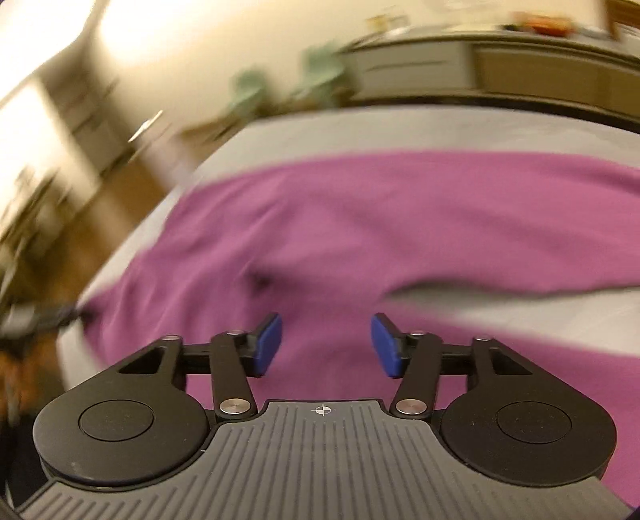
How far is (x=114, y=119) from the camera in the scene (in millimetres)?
3812

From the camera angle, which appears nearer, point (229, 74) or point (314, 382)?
point (314, 382)

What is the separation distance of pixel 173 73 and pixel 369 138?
10.712ft

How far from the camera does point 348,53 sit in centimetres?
133.1

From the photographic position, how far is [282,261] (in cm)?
31.4

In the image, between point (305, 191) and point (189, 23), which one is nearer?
point (305, 191)

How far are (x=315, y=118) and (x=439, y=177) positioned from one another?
1.267 ft

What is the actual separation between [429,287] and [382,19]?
1759 millimetres

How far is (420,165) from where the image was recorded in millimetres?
366

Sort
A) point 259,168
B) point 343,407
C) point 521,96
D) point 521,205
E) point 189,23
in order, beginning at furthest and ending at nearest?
1. point 189,23
2. point 521,96
3. point 259,168
4. point 521,205
5. point 343,407

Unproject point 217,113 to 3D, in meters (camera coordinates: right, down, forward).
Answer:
(-1.154, -1.524, 2.761)

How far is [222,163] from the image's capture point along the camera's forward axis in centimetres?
64.3

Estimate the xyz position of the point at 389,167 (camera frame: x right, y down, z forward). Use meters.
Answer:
(0.083, -0.121, 0.383)

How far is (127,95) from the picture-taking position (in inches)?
126.69

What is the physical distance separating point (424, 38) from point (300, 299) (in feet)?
4.586

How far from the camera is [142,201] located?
2373 millimetres

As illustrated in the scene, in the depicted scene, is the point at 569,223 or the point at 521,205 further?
the point at 521,205

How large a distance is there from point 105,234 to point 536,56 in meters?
3.475

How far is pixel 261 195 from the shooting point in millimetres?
416

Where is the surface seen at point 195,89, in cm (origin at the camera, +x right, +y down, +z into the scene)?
(-138.8, -178.0, 259.2)

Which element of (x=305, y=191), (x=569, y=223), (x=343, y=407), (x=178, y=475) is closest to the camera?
(x=178, y=475)

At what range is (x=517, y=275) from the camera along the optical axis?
0.222 meters

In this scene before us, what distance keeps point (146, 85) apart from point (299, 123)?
146.65 inches
